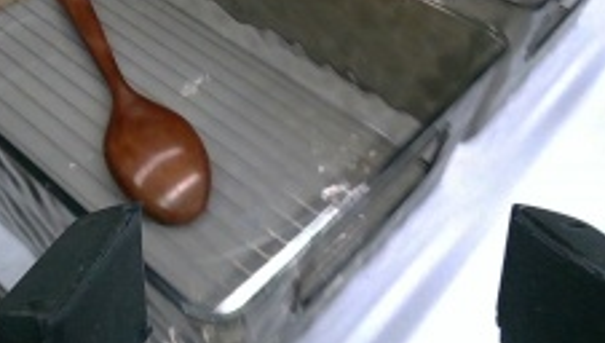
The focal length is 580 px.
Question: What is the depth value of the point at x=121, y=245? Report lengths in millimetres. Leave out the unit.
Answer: 84

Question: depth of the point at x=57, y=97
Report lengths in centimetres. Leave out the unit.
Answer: 27.6

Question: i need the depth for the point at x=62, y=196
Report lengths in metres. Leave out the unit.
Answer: 0.147

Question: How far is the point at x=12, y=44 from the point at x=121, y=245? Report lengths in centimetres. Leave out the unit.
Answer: 25.8

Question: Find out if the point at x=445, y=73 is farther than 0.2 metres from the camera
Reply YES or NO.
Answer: YES

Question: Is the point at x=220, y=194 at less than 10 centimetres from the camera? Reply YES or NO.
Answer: NO

